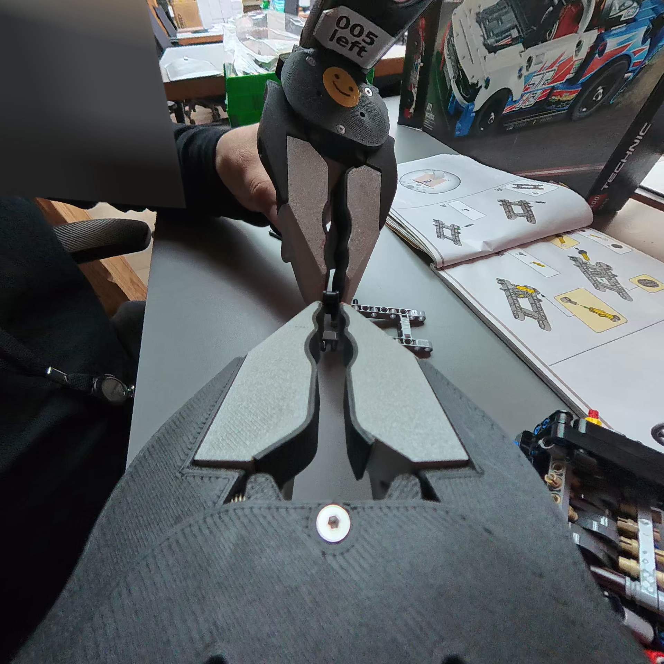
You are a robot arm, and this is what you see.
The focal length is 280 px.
- point x=123, y=286 vs point x=622, y=214 farther: point x=123, y=286
- point x=370, y=286-point x=474, y=211 closer to camera: point x=370, y=286
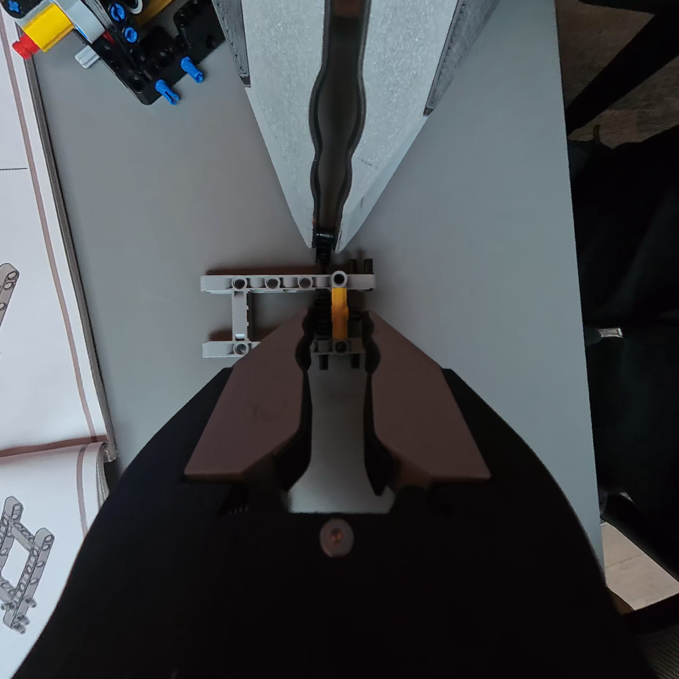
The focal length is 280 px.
- point x=501, y=476 vs point x=59, y=130 farther: point x=59, y=130
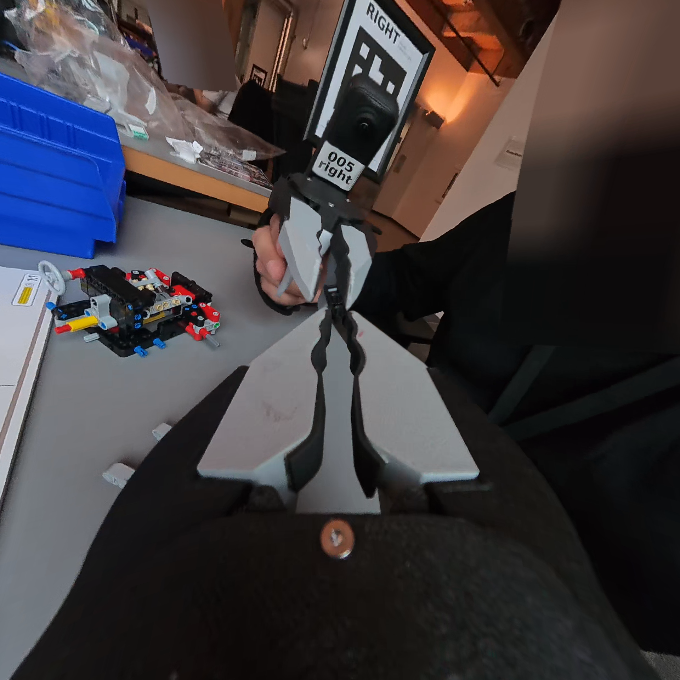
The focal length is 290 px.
- point x=653, y=553 vs point x=94, y=85 farther: point x=94, y=85
